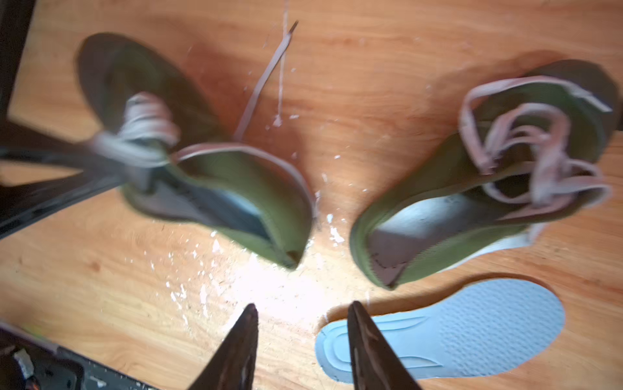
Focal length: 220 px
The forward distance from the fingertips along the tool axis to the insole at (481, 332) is 7.9 cm.
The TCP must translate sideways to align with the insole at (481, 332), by 18.0 cm right.
